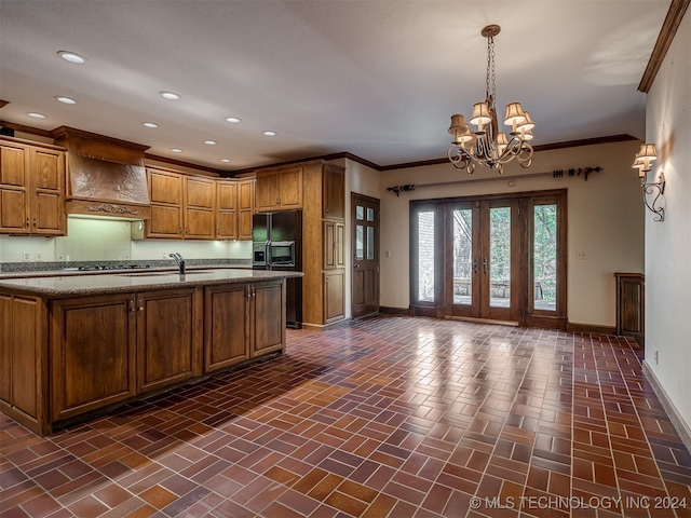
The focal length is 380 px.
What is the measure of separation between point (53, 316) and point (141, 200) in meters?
3.60

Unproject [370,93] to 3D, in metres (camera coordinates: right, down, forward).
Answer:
(0.25, -1.64, 3.73)

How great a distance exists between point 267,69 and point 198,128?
2.02m

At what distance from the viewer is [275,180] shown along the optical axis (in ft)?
19.7

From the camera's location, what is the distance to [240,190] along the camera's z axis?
691 cm

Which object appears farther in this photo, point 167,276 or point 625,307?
point 625,307

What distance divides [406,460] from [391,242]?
5.13 metres

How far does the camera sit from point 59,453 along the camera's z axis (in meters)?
2.14

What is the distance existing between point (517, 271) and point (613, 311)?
1.32 meters

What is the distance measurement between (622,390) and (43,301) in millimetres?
4316

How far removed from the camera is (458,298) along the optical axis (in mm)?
6367

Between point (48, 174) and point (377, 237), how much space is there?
493 cm

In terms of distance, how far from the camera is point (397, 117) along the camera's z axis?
4.40 meters

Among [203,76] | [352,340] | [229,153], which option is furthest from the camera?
[229,153]

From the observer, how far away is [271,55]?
3004 millimetres

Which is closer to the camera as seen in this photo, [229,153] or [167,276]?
[167,276]

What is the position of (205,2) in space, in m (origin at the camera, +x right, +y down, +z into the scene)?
(-0.88, -1.62, 2.37)

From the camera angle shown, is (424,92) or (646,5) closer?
(646,5)

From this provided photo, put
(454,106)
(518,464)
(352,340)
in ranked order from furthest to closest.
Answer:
(352,340)
(454,106)
(518,464)

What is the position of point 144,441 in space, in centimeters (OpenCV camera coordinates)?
(-122, 111, 228)

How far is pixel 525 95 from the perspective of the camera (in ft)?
12.5

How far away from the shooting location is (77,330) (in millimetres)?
2455

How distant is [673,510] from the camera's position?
167 cm
